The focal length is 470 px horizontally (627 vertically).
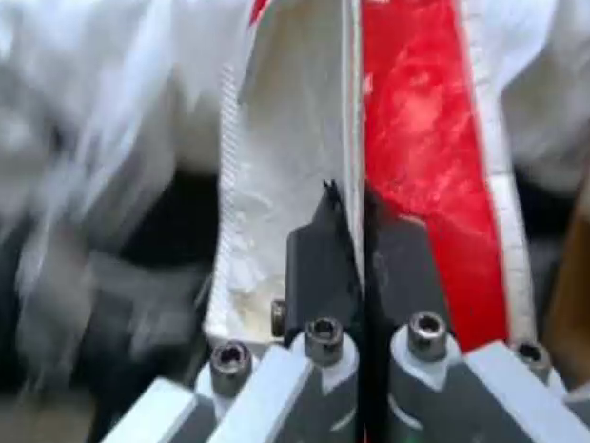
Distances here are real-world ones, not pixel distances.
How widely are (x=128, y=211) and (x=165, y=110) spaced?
126mm

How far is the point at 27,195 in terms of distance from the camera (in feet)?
1.89

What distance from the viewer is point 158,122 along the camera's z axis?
0.57 m

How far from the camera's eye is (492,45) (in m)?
0.65

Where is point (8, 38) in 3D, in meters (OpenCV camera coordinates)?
(-0.314, -0.150, 0.509)

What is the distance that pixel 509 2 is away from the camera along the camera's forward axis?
0.64 meters

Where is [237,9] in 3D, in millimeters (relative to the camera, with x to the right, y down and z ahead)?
(-73, -203, 591)

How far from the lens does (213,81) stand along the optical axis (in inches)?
23.11

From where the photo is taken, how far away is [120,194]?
1.982 ft

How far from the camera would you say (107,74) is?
545mm

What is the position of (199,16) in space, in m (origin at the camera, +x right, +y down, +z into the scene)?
(-0.118, -0.189, 0.571)

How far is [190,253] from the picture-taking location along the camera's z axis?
71.2 centimetres

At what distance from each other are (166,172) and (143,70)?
0.338ft

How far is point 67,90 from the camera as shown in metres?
0.54
